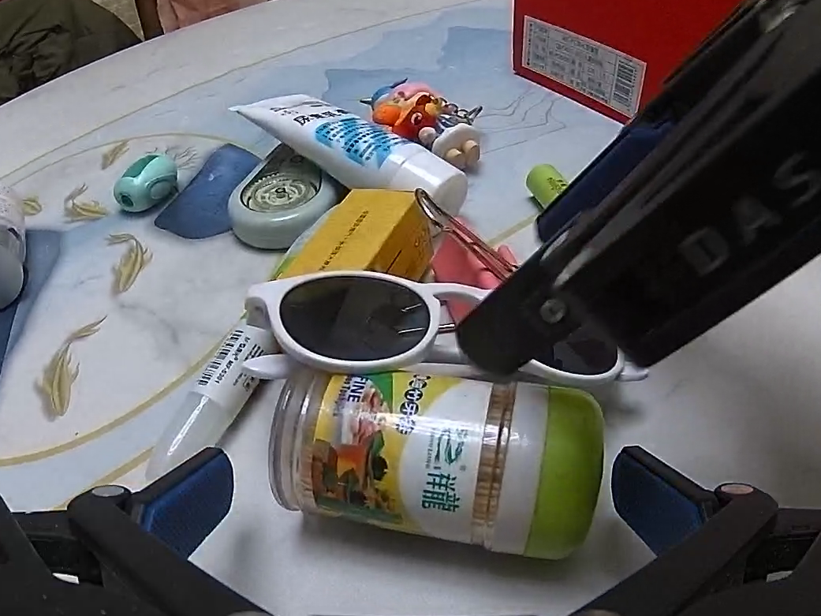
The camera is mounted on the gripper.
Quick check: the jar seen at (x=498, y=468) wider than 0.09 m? No
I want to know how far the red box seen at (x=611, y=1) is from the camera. Around 296 mm.
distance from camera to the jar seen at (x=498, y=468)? Roughly 127 mm.
